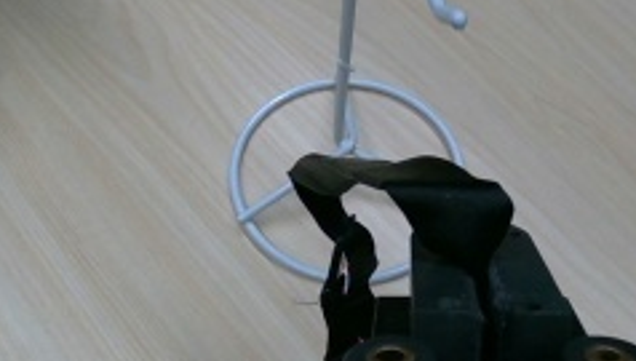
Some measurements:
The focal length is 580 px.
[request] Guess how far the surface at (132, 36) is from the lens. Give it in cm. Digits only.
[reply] 39.4
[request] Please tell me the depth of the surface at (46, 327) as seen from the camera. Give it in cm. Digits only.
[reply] 29.8
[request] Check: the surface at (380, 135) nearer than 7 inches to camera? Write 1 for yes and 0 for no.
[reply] 0
